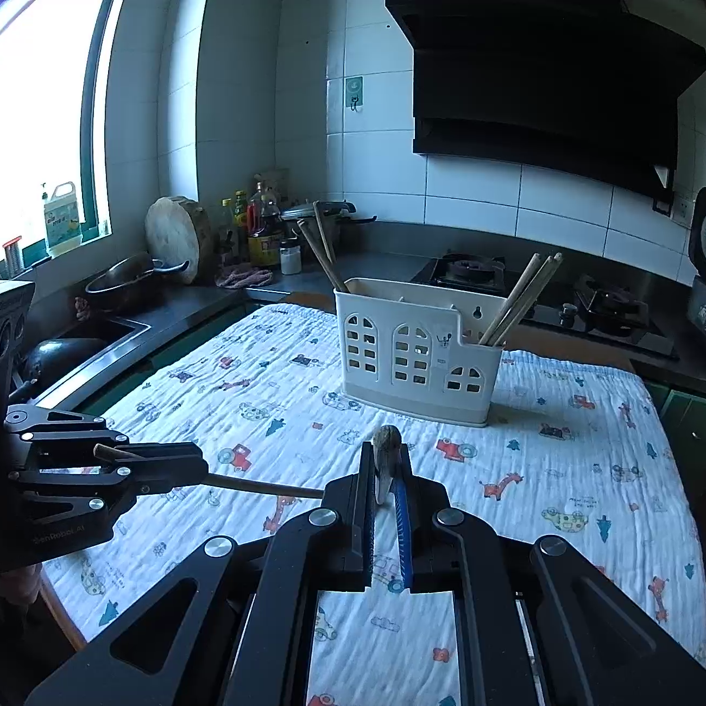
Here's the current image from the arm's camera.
Relative to the pot at pixel x=128, y=283, is steering to the right a move toward or away from it? -> Away from
If this photo were flipped left to right, which half would the pot at pixel x=128, y=283 appear in, right or left? -> Right
